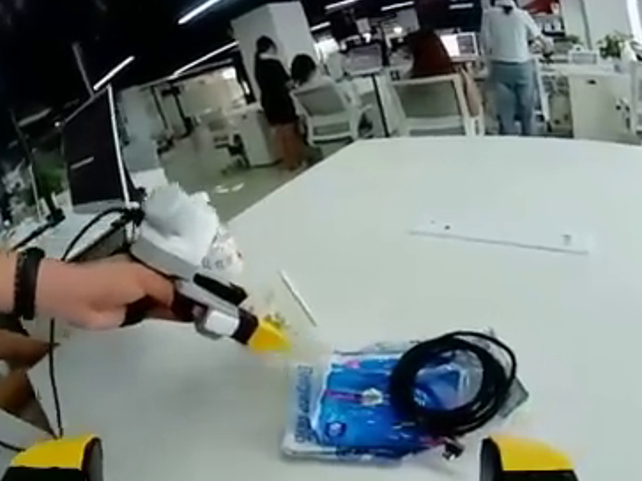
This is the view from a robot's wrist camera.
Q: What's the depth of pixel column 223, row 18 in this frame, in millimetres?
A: 4678 millimetres
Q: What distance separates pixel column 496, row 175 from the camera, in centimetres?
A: 71.7 centimetres
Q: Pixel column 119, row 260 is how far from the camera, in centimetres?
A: 29.2 centimetres
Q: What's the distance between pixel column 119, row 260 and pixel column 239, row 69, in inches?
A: 209.9 inches
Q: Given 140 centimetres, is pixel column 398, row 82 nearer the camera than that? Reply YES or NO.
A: NO
